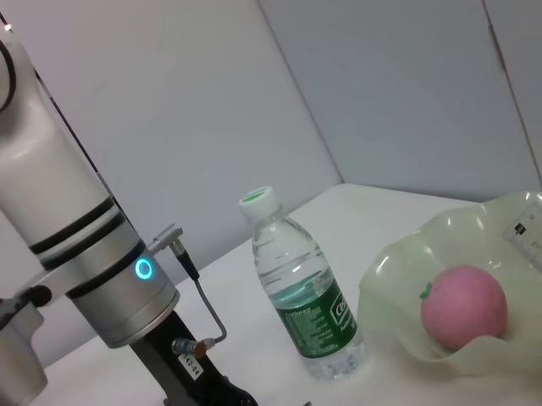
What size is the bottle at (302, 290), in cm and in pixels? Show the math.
Physical span: about 18.0 cm
Opposite edges: (253, 191), (345, 374)
Span in the image = sqrt((345 - 253)^2 + (374 - 191)^2) = 205 px
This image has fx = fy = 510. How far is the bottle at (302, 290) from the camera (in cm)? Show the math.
Depth = focal length * physical span / span in the image = 510 * 18.0 / 205 = 44.8 cm
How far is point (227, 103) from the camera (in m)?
0.845
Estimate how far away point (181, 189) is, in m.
0.845
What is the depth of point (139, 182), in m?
0.822
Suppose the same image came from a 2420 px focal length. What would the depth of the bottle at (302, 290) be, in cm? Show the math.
Depth = focal length * physical span / span in the image = 2420 * 18.0 / 205 = 212.5 cm
